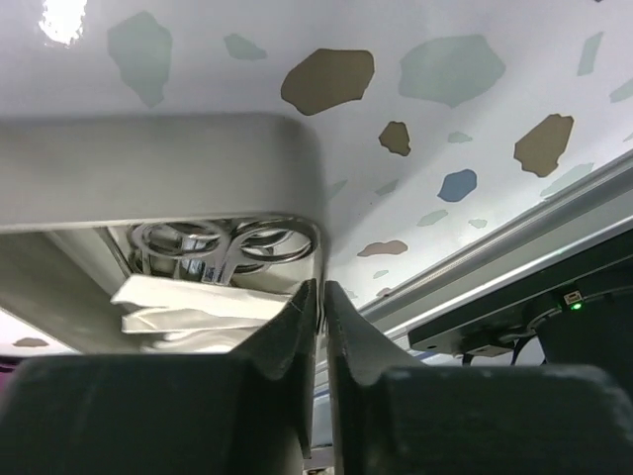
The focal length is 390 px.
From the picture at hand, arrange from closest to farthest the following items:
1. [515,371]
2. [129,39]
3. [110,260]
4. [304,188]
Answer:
[515,371], [129,39], [304,188], [110,260]

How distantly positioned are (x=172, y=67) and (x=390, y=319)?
176 millimetres

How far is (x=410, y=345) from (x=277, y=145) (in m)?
0.186

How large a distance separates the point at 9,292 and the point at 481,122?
0.153m

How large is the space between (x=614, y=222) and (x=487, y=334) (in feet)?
0.345

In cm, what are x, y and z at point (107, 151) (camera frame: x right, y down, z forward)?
(-5.0, -2.1, 8.9)

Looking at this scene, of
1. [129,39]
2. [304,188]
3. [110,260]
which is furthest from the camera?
[110,260]

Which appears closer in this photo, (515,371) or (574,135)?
(515,371)

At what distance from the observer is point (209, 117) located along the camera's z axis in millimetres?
91

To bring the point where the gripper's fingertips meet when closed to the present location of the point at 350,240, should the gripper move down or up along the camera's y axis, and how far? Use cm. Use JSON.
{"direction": "up", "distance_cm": 1.9}

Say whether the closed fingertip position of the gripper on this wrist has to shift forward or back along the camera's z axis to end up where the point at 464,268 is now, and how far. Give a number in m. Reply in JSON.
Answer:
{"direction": "forward", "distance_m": 0.024}

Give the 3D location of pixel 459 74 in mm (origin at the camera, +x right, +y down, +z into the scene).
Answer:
(30, -38, 87)

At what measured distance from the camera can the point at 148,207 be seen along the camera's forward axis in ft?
0.282

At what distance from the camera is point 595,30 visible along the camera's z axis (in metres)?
0.080

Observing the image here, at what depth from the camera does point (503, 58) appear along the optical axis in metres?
0.084

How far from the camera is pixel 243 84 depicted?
0.085 meters

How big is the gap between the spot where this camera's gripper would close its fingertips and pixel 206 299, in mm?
50

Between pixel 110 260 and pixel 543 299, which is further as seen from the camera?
pixel 543 299

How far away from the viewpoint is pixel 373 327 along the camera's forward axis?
98 mm

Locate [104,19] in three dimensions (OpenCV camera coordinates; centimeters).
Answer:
(-4.0, -4.1, 7.0)

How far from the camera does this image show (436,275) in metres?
0.178

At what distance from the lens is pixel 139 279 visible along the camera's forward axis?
0.148 m

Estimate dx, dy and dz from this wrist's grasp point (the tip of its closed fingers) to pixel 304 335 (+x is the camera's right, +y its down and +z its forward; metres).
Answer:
(-0.004, 0.006, -0.050)

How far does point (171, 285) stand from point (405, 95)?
0.113 metres

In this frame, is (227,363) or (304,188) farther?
(304,188)

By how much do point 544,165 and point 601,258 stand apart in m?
0.073

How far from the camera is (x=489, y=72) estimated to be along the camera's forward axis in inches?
3.42
